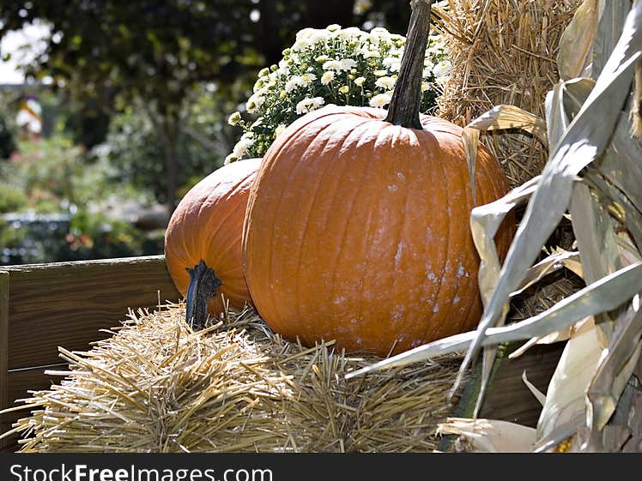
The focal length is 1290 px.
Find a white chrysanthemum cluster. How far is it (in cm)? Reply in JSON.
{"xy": [330, 80], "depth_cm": 202.1}
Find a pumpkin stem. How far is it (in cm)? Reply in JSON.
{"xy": [411, 66], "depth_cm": 157.6}
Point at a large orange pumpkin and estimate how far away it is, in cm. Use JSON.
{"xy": [369, 223], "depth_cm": 152.4}
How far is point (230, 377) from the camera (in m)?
1.444
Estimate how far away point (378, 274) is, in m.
1.532
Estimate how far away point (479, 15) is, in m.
1.659
